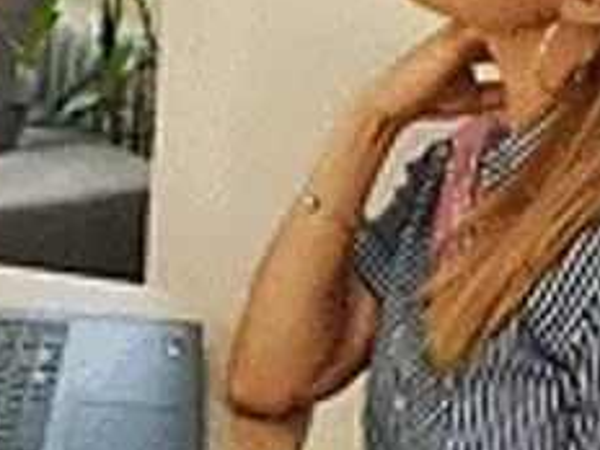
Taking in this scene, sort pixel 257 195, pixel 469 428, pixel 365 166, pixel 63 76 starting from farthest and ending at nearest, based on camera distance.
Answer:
pixel 63 76 > pixel 257 195 > pixel 365 166 > pixel 469 428

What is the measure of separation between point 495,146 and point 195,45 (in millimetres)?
643

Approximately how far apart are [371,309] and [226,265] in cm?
48

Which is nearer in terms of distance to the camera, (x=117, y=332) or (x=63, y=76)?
(x=117, y=332)

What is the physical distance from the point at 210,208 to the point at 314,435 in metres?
0.26

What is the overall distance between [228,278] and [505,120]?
2.21 ft

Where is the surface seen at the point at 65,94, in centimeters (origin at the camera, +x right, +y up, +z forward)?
(-39, 22, 307)

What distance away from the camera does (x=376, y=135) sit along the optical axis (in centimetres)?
148

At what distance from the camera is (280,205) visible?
73.4 inches

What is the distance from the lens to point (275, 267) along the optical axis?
146cm

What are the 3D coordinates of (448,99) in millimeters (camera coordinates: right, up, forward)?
(118, 100, 1508)

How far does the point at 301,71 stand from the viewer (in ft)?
5.92

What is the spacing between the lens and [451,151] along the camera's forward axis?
4.51 feet

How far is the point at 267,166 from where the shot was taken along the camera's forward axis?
1860 mm

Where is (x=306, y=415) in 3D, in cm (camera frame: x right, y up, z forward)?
(0, -15, 143)

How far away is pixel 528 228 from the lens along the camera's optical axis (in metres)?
1.15

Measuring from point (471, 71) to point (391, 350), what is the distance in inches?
12.3

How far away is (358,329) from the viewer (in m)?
1.47

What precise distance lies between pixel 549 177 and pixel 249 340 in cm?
35

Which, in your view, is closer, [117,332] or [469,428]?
[469,428]

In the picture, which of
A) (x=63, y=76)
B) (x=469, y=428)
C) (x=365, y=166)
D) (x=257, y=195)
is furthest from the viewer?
(x=63, y=76)

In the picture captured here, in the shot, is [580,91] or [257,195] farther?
[257,195]

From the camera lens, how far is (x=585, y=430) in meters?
1.10
